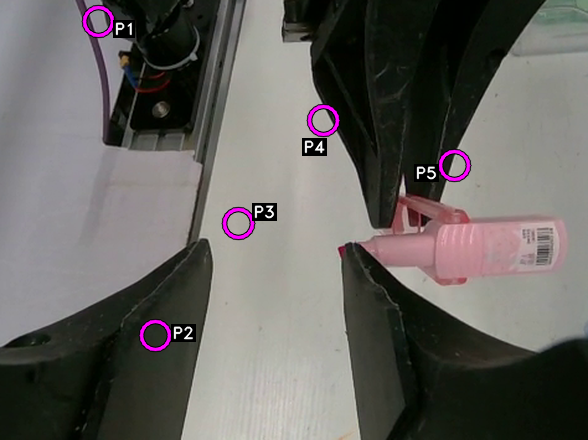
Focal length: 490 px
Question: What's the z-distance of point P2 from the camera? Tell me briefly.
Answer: Roughly 4 inches from the viewpoint.

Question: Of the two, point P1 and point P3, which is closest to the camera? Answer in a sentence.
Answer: Point P3 is nearer the lens.

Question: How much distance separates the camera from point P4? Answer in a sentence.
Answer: I'd say 18 inches.

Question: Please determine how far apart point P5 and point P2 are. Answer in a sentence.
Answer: That's roughly 15 inches.

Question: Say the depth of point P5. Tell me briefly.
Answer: Roughly 17 inches.

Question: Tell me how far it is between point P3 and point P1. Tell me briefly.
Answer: Roughly 14 inches.

